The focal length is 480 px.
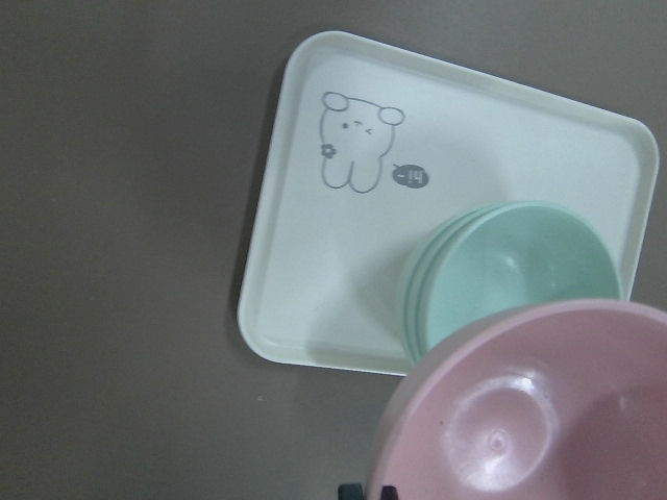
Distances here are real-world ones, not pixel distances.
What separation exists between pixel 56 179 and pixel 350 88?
7.70 inches

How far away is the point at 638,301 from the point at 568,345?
27.2 centimetres

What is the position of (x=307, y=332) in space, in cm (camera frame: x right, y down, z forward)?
(-1.8, 5.6, 33.9)

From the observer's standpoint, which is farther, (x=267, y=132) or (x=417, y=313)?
(x=267, y=132)

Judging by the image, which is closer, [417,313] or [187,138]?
[417,313]

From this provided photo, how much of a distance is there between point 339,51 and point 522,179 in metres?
0.168

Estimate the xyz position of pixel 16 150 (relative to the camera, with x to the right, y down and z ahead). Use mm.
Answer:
(-188, -61, 286)

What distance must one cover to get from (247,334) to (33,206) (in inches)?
5.92

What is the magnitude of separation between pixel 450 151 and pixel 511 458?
0.217 metres

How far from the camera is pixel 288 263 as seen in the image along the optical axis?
1.086 ft

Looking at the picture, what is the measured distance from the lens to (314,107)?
0.326 m

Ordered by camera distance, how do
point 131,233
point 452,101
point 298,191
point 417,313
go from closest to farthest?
point 417,313, point 131,233, point 298,191, point 452,101

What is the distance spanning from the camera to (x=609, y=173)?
1.281ft

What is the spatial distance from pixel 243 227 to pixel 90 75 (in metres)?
0.129

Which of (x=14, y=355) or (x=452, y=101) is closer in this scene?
(x=14, y=355)

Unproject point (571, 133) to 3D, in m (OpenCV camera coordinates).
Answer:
(0.186, -0.093, 0.378)

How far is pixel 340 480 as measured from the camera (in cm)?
35.6

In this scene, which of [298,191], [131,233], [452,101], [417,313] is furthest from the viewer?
[452,101]

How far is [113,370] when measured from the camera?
31.0 centimetres

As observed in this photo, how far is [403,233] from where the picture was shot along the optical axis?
35.1 cm

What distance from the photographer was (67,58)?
0.946 feet

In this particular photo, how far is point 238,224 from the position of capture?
321 mm

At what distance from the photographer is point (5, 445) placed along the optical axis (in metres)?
0.298
